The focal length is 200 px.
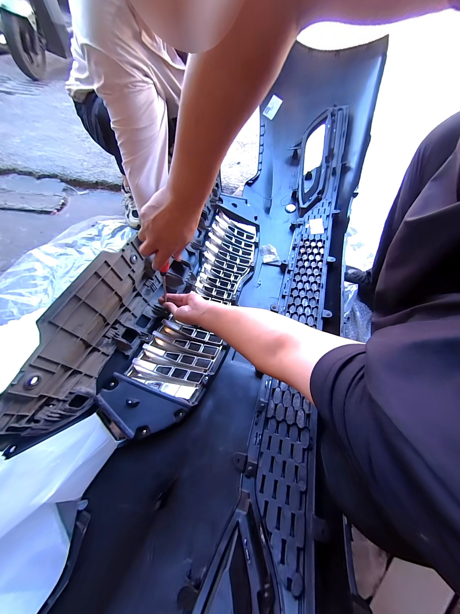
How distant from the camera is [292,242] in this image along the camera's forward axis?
75.8 cm

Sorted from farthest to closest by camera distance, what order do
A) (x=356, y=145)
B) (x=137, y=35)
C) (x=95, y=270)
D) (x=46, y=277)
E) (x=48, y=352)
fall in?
(x=356, y=145), (x=46, y=277), (x=137, y=35), (x=95, y=270), (x=48, y=352)

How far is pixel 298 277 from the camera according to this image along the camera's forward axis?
0.688 metres

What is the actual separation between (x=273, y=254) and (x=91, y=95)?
29.74 inches

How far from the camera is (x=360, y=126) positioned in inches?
29.66

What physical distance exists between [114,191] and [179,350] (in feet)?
2.931

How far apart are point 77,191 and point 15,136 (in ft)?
2.168

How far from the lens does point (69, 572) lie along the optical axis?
0.959 feet

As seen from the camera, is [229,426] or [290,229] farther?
[290,229]

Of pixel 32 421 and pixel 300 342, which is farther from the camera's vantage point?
pixel 32 421

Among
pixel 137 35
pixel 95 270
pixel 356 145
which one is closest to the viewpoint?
pixel 95 270

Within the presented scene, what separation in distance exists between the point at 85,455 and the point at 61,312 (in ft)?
0.921

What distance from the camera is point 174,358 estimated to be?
20.54 inches

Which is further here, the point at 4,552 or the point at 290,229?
the point at 290,229

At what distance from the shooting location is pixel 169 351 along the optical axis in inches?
20.70

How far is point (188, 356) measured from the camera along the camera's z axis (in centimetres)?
53.1

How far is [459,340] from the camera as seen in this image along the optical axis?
115 millimetres

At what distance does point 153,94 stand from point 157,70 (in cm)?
4.6

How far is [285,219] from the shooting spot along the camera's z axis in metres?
0.838

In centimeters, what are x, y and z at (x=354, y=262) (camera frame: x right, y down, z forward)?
(50.9, -18.0, 80.8)

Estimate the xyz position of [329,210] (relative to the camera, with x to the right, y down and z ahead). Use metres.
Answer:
(0.383, -0.374, 0.766)

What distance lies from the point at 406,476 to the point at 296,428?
354 millimetres

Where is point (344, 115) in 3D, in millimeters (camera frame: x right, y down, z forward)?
(438, -735, 760)
